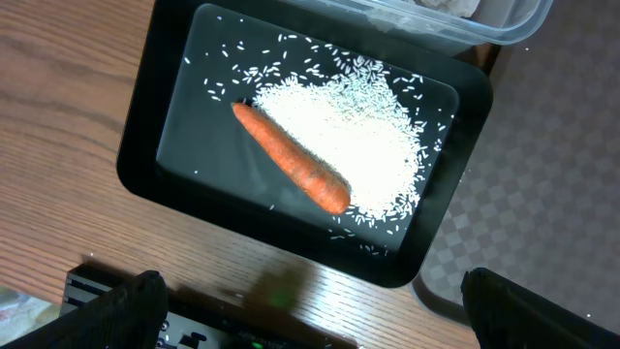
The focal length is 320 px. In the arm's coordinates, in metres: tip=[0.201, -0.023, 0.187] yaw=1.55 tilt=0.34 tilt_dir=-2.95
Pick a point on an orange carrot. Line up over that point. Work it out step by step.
Orange carrot: at (322, 185)
Spot straight below the gripper: (326, 190)
Offset right in the image ~ -0.003 m
Offset up in the image ~ 0.004 m
Image right, in the arm's axes = (cos(yaw), sin(yaw)) = (cos(1.55), sin(1.55)) = (0.021, 1.000)
Image up, in the arm's axes = (-sin(yaw), cos(yaw)) = (-1.000, 0.021)
Move = offset right * image right + offset up * image up = -0.003 * (0.021, 1.000) + 0.004 * (-1.000, 0.021) = (-0.004, -0.003) m
Target = tip + move = (0.201, -0.023) + (-0.004, -0.003) = (0.197, -0.026) m
Length of the move = sqrt((-0.004)**2 + (-0.003)**2) = 0.005 m
Lined up before the move (within 0.02 m)? 0.005 < 0.02, so yes
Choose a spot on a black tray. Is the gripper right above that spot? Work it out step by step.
Black tray: at (184, 171)
Spot straight below the gripper: (326, 190)
Offset right in the image ~ -0.137 m
Offset up in the image ~ 0.010 m
Image right, in the arm's axes = (cos(yaw), sin(yaw)) = (cos(1.55), sin(1.55)) = (0.021, 1.000)
Image up, in the arm's axes = (-sin(yaw), cos(yaw)) = (-1.000, 0.021)
Move = offset right * image right + offset up * image up = -0.137 * (0.021, 1.000) + 0.010 * (-1.000, 0.021) = (-0.013, -0.137) m
Target = tip + move = (0.201, -0.023) + (-0.013, -0.137) = (0.188, -0.160) m
Length of the move = sqrt((-0.013)**2 + (-0.137)**2) = 0.138 m
Lined up (within 0.02 m)? 0.138 >= 0.02, so no
